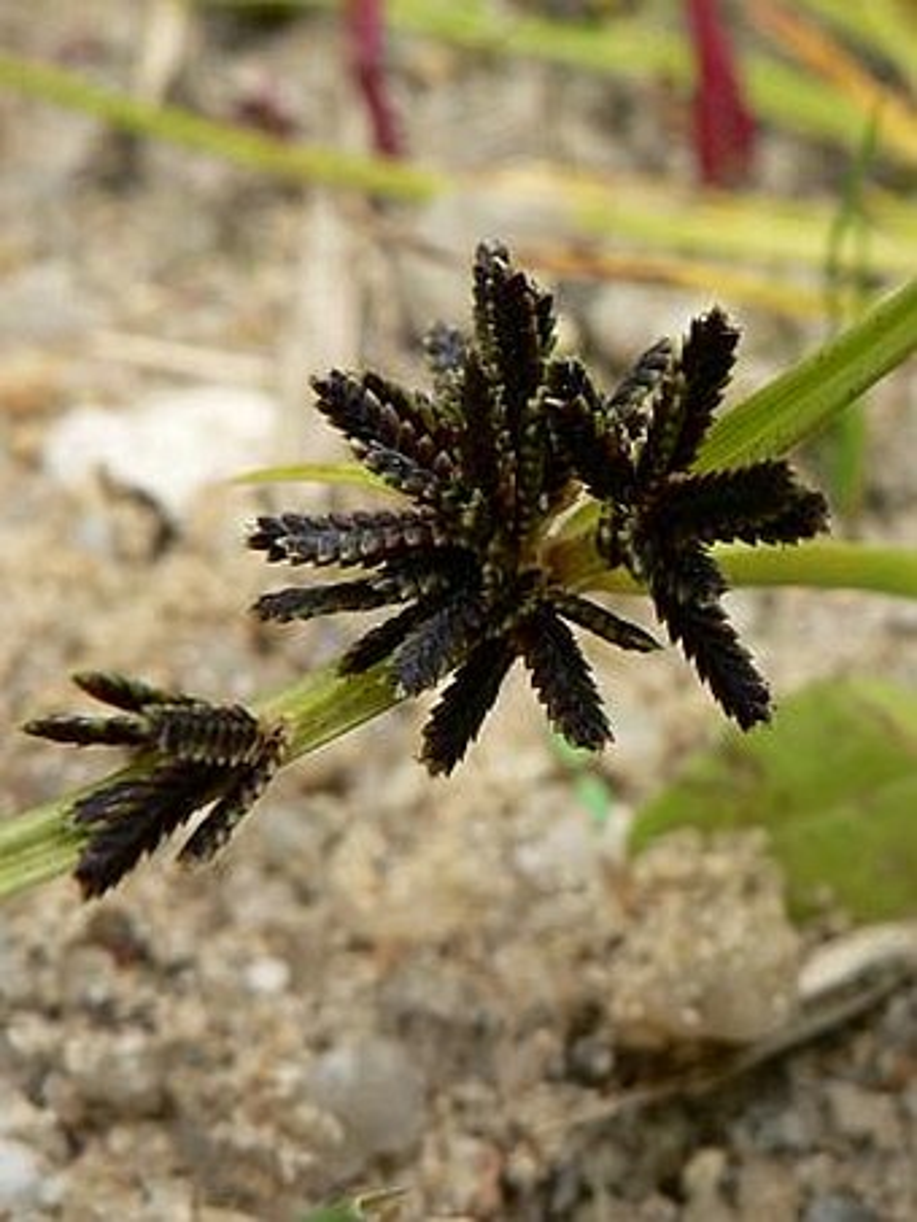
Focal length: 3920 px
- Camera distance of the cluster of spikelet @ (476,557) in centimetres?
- ~14.8 centimetres.
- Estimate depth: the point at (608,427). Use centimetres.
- ~14.6 centimetres.
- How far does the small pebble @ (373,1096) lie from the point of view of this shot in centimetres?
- ~18.3 centimetres.
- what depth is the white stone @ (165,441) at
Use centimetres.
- ~22.7 centimetres.
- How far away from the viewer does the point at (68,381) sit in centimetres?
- ~23.5 centimetres.
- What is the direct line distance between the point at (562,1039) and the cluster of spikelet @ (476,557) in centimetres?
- ~4.6 centimetres.
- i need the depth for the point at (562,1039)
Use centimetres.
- ~18.8 centimetres.
